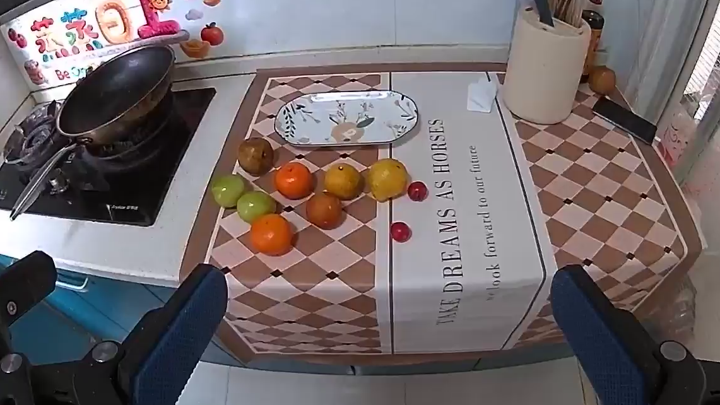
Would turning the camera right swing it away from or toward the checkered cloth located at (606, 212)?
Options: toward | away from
toward
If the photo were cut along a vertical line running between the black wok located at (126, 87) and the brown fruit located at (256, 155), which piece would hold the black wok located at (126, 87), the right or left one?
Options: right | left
left
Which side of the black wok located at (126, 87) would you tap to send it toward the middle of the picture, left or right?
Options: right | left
left
